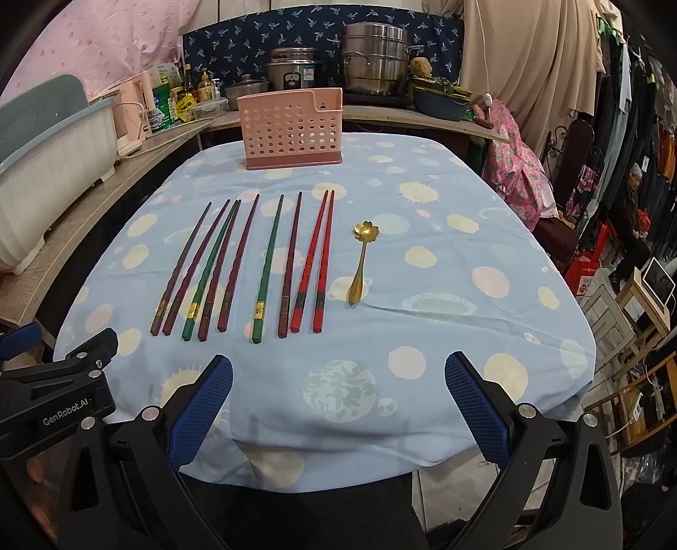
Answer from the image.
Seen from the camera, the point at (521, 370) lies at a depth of 0.180 meters.
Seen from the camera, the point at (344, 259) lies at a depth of 0.275 meters.
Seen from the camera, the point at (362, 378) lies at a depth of 0.185 meters.
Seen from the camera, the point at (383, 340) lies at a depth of 0.208 meters.
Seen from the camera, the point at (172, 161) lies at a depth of 0.571 meters.
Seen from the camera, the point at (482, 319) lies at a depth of 0.220 meters.
